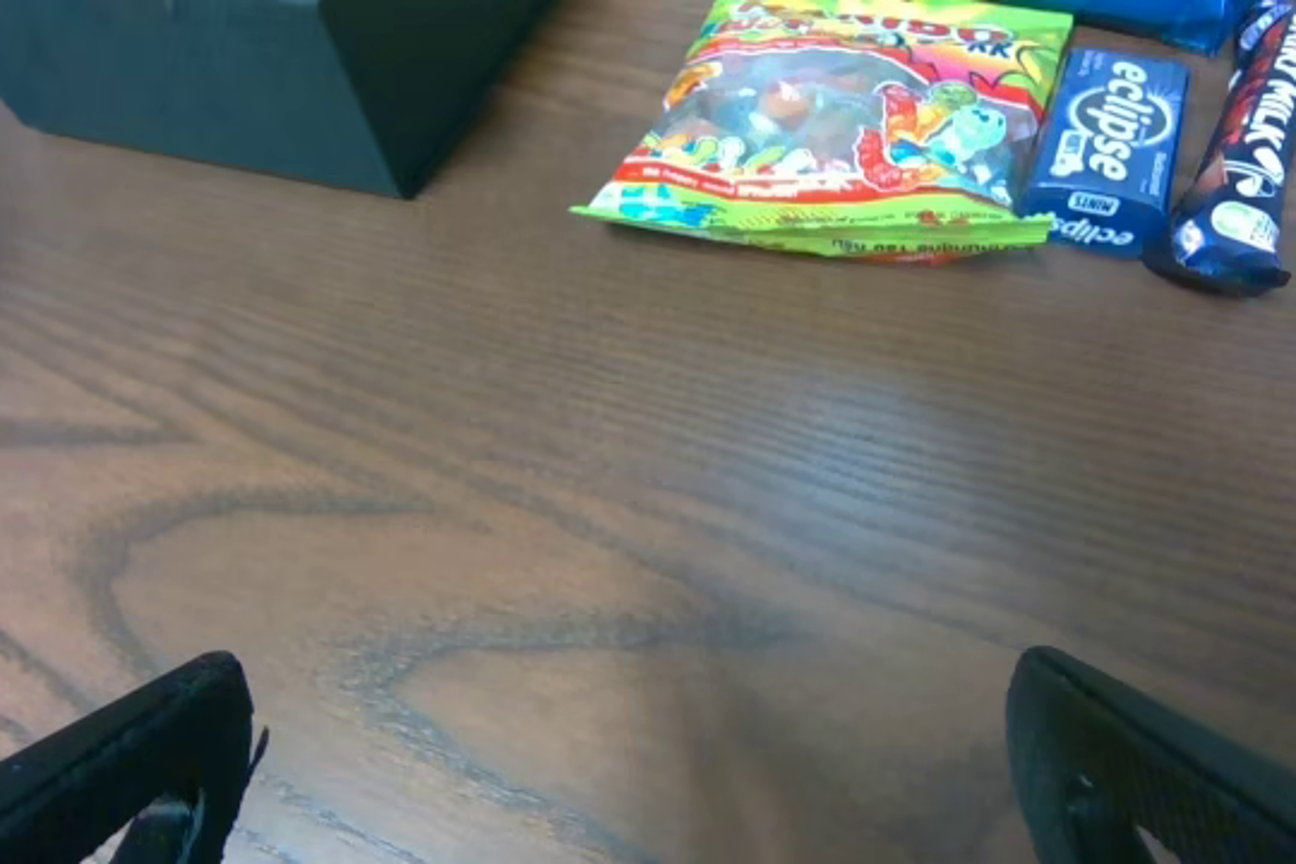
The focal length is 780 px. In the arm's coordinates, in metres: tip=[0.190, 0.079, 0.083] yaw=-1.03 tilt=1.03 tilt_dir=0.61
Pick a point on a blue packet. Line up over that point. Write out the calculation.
Blue packet: pixel (1213, 253)
Where the gripper would land: (667, 821)
Gap right in the image ≈ 0.156 m
Gap up in the image ≈ 0.136 m
Image right, in the arm's axes = (cos(yaw), sin(yaw)) = (cos(-1.03), sin(-1.03)) = (0.515, -0.857)
Image up, in the arm's axes = (-sin(yaw), cos(yaw)) = (0.857, 0.515)
Move = gap right · image right + gap up · image up = 0.156 · (0.515, -0.857) + 0.136 · (0.857, 0.515) = (0.197, -0.064) m
Goal = tip + move = (0.190, 0.079) + (0.197, -0.064) = (0.387, 0.015) m
Length of the move = √(0.197² + (-0.064)²) = 0.207 m
Lined up already (within 0.02 m)? 0.207 ≥ 0.02, so no
